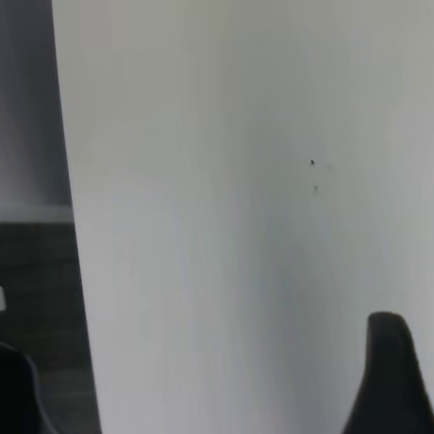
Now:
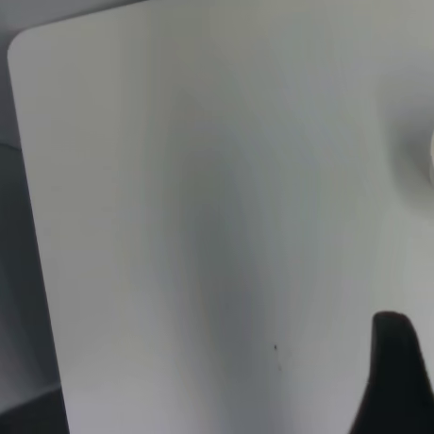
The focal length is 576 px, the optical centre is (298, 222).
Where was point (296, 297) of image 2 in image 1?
[340, 111]
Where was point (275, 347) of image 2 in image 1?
[311, 168]
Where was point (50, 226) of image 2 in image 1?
[70, 16]
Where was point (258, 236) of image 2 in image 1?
[302, 37]
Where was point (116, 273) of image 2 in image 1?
[138, 72]
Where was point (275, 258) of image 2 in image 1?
[319, 63]
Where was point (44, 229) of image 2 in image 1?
[64, 19]
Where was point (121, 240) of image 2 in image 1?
[146, 34]
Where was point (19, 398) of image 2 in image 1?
[25, 203]
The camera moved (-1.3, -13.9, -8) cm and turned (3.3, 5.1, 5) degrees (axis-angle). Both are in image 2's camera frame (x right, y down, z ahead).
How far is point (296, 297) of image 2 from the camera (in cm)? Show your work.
Same point in image 1: (340, 111)
Lens distortion: small
With the camera's turn undone = (340, 111) rotated by (-3.3, -5.1, -5) degrees = (280, 144)
Parallax in y = 144 - 297 = -153 px
Pixels from centre = 144 - 222 = -78 px
Depth = (focal length * move down - pixels from centre * move ahead) / parallax = (576 * (-13.9) - (-78) * (-8)) / (-153) = (-8006.4 - 624) / (-153) = -8630.4 / (-153) = 56.4 cm
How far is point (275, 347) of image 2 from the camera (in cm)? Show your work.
Same point in image 1: (311, 168)
Lens distortion: small
With the camera's turn undone = (311, 168) rotated by (-3.3, -5.1, -5) degrees = (256, 203)
Parallax in y = 203 - 347 = -144 px
Pixels from centre = 203 - 222 = -19 px
Depth = (focal length * move down - pixels from centre * move ahead) / parallax = (576 * (-13.9) - (-19) * (-8)) / (-144) = (-8006.4 - 152) / (-144) = -8158.4 / (-144) = 56.7 cm
